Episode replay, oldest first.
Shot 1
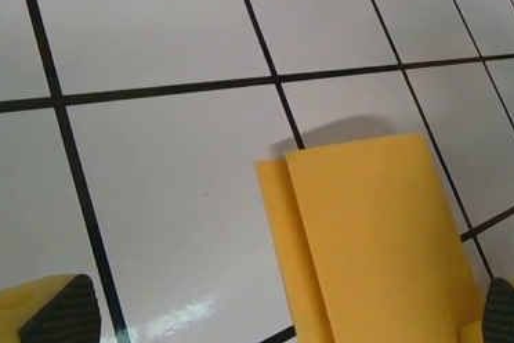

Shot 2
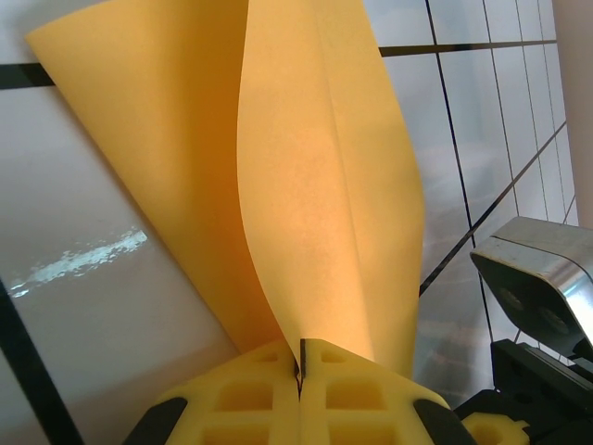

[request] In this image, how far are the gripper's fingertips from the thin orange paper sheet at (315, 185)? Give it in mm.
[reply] 45 mm
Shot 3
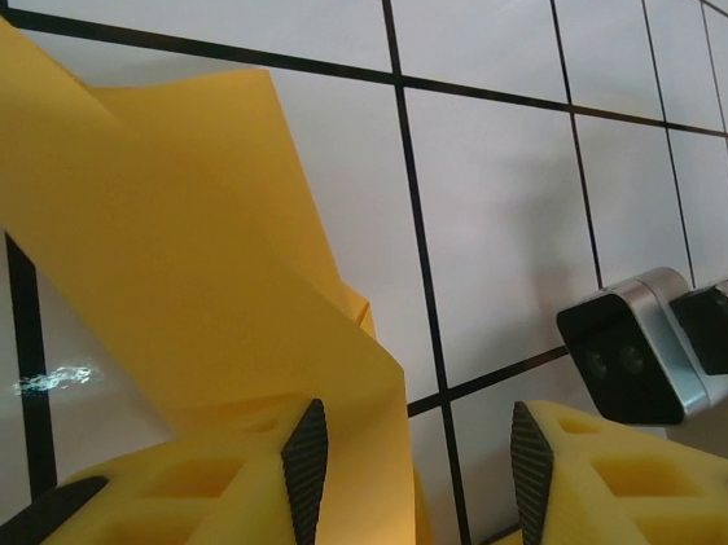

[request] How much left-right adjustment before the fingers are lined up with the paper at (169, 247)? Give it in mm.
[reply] 52 mm to the left
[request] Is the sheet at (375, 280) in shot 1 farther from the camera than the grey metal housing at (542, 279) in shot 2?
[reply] yes
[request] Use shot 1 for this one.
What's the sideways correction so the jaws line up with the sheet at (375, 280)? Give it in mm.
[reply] 35 mm to the right
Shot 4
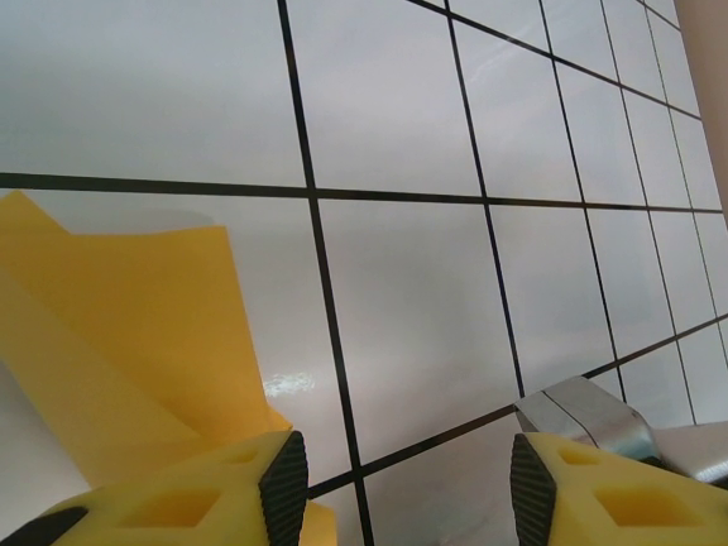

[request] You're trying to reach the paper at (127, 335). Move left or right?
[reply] left
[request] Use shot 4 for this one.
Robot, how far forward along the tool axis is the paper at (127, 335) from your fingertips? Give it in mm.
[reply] 42 mm
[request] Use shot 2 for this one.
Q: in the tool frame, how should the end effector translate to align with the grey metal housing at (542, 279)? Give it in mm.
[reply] 69 mm to the right; 12 mm up
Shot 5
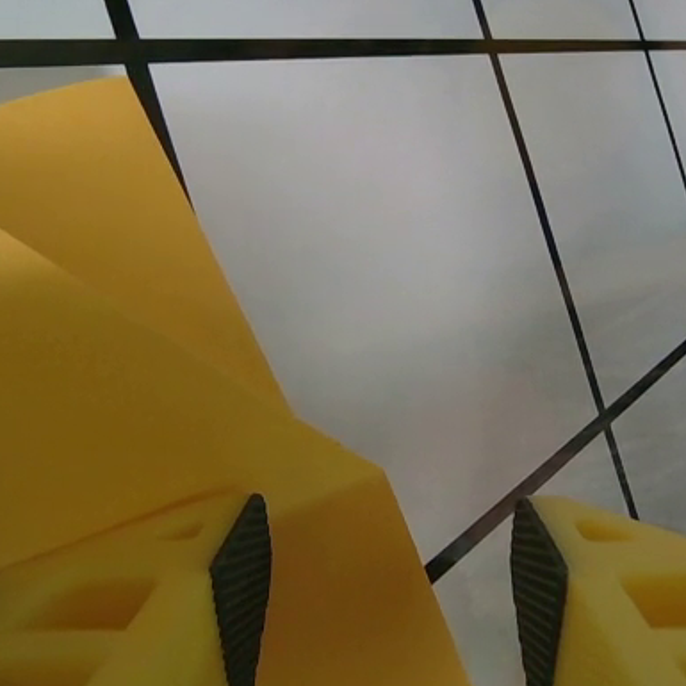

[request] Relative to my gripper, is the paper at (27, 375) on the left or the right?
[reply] left
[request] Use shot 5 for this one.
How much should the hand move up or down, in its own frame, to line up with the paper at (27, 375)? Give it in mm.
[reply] 26 mm up
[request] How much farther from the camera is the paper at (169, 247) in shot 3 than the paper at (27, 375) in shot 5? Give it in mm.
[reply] 26 mm
